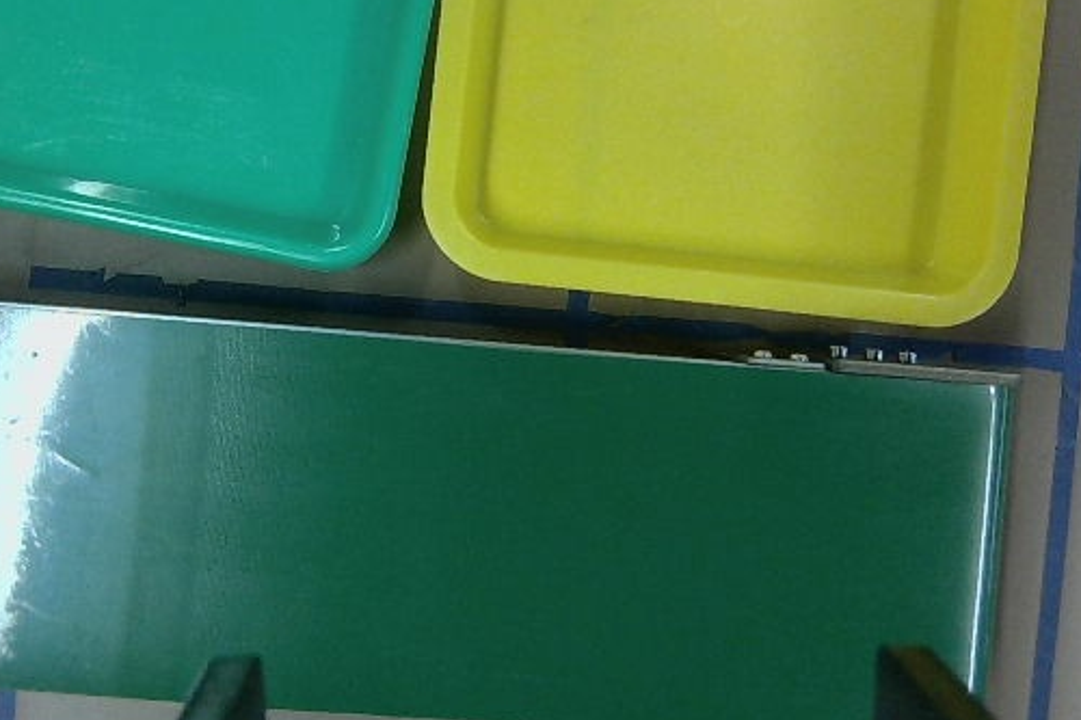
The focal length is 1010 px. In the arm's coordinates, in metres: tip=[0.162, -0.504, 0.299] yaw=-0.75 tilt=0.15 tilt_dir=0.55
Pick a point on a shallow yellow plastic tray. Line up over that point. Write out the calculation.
Shallow yellow plastic tray: pixel (740, 50)
Going straight down, the gripper lands at: (498, 481)
Gap right in the picture ≈ 0.116 m
Gap up in the picture ≈ 0.185 m
Picture right, in the arm's axes = (cos(yaw), sin(yaw)) = (cos(-0.75), sin(-0.75)) = (0.732, -0.682)
Picture up, in the arm's axes = (-sin(yaw), cos(yaw)) = (0.682, 0.732)
Move = gap right * picture right + gap up * picture up = 0.116 * (0.732, -0.682) + 0.185 * (0.682, 0.732) = (0.211, 0.056) m
New position = tip + move = (0.162, -0.504) + (0.211, 0.056) = (0.373, -0.448) m
Distance to move = sqrt(0.211^2 + 0.056^2) = 0.218 m
Lined up before the move (within 0.02 m)? 0.218 >= 0.02, so no
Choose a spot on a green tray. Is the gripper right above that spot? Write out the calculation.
Green tray: pixel (130, 9)
Going straight down, the gripper lands at: (498, 481)
Gap right in the picture ≈ -0.158 m
Gap up in the picture ≈ 0.206 m
Picture right, in the arm's axes = (cos(yaw), sin(yaw)) = (cos(-0.75), sin(-0.75)) = (0.732, -0.682)
Picture up, in the arm's axes = (-sin(yaw), cos(yaw)) = (0.682, 0.732)
Move = gap right * picture right + gap up * picture up = -0.158 * (0.732, -0.682) + 0.206 * (0.682, 0.732) = (0.025, 0.259) m
New position = tip + move = (0.162, -0.504) + (0.025, 0.259) = (0.187, -0.245) m
Distance to move = sqrt(0.025^2 + 0.259^2) = 0.260 m
Lined up (within 0.02 m)? 0.260 >= 0.02, so no
